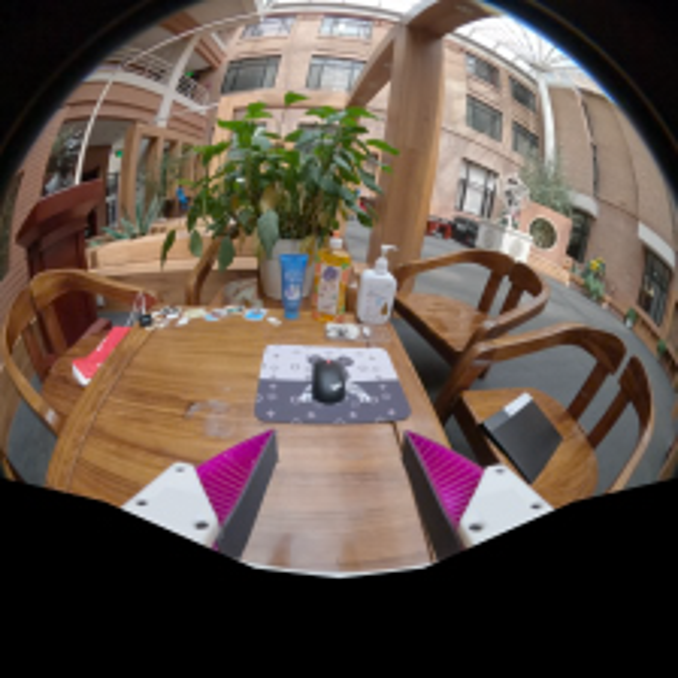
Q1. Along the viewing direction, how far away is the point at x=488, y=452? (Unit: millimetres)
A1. 563

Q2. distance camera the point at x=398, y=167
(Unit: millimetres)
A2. 1410

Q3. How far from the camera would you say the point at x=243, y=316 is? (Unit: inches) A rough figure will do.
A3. 25

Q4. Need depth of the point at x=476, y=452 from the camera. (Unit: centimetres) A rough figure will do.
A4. 62

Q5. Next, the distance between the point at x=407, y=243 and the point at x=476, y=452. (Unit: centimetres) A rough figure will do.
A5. 137

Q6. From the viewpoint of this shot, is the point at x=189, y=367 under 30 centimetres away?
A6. no

